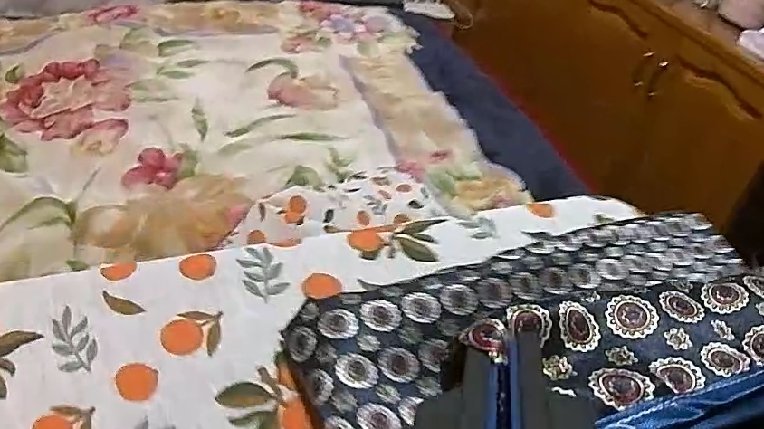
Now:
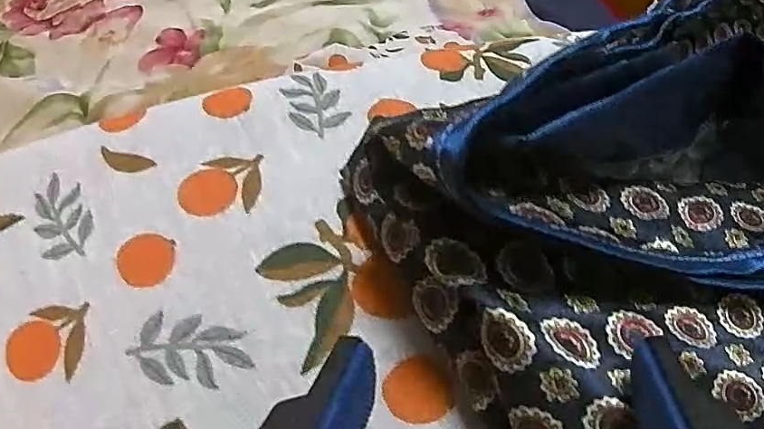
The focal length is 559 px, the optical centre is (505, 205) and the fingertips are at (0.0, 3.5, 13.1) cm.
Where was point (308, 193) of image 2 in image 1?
[254, 345]
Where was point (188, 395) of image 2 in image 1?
out of view
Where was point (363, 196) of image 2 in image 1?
[296, 355]
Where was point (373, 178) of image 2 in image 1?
[304, 343]
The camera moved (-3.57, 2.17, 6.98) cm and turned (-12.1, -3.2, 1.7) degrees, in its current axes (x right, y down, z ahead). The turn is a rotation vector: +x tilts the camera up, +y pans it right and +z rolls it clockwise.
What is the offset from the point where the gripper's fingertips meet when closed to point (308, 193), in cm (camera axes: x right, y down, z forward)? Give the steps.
Match in image 1: (254, 345)
Lens distortion: too large to triangulate
Estimated depth ≈ 18.5 cm
Right of the camera ≈ -6.8 cm
Down from the camera ≈ -0.4 cm
Offset = (right, down, depth) - fingertips = (-6.8, -0.4, 18.5) - (0.0, 3.5, 13.1) = (-6.8, -3.9, 5.4) cm
Between the fingers? no
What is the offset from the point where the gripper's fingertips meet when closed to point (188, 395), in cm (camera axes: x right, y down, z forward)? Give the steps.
Match in image 1: out of view, so can't triangulate
Estimated depth ≈ 13.1 cm
Right of the camera ≈ -8.8 cm
Down from the camera ≈ 5.3 cm
Offset = (right, down, depth) - fingertips = (-8.8, 5.3, 13.1) - (0.0, 3.5, 13.1) = (-8.8, 1.8, 0.0) cm
Between the fingers? no
